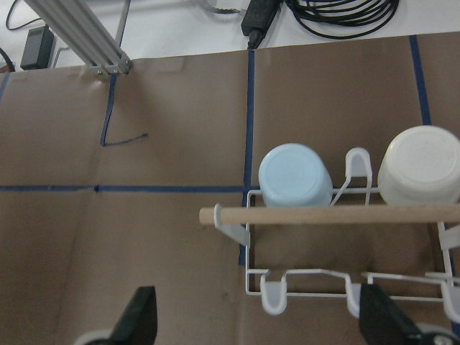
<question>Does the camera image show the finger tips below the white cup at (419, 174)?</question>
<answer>Yep.</answer>
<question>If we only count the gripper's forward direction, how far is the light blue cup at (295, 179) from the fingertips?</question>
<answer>0.140 m along the approach axis.</answer>
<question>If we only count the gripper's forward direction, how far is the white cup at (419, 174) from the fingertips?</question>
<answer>0.120 m along the approach axis.</answer>
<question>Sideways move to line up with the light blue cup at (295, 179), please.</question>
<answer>That's 0.044 m right.</answer>
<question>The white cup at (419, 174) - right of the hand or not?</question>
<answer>Yep</answer>
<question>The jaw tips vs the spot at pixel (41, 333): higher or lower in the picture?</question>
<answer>The jaw tips are higher in the picture.</answer>
